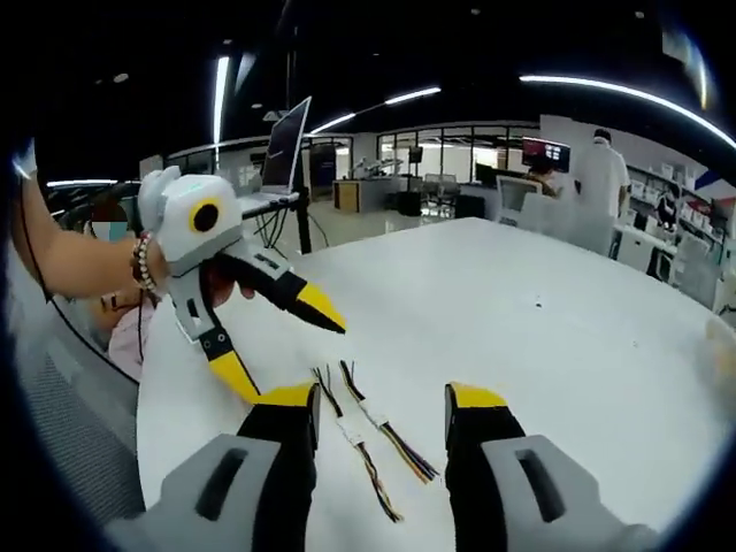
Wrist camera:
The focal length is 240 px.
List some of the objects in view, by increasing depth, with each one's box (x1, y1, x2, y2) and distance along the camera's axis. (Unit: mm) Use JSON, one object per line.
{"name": "wire cable with connector", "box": [339, 360, 439, 483], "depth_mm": 147}
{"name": "black computer monitor", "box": [262, 98, 312, 191], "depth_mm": 576}
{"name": "white office chair", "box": [518, 193, 574, 241], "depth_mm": 859}
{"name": "white office chair", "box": [494, 176, 542, 227], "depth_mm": 1723}
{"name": "black computer monitor", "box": [522, 137, 570, 172], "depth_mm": 2068}
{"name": "black computer monitor", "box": [475, 162, 497, 186], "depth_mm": 4024}
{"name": "black computer monitor", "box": [408, 146, 423, 163], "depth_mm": 4268}

